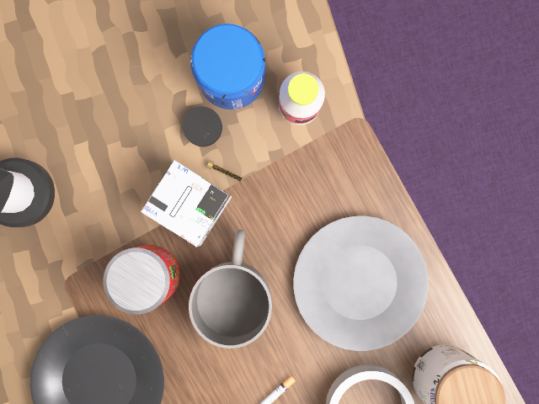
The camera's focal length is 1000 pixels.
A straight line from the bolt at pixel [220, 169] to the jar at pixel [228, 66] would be 0.15 metres long.
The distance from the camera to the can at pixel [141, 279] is 0.98 metres.
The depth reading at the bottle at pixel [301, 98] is 0.98 metres.
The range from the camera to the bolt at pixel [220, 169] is 1.10 metres.
